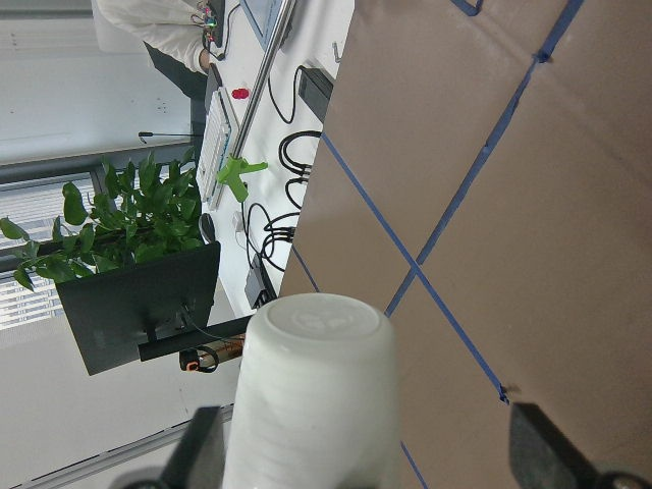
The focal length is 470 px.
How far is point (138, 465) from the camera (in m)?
1.175
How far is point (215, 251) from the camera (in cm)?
100.7
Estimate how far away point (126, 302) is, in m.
0.994
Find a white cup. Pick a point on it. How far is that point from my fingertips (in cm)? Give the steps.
Where the fingertips would meet: at (362, 415), depth ~ 16.0 cm
White cup: at (316, 422), depth ~ 16.0 cm
Forward = object depth - fingertip depth = 16.0 - 16.0 = 0.0 cm
Right of the fingertips ~ -1.6 cm
Down from the fingertips ~ 0.3 cm
Straight-line distance = sqrt(forward**2 + right**2 + down**2) = sqrt(0.0**2 + (-1.6)**2 + 0.3**2) = 1.6 cm
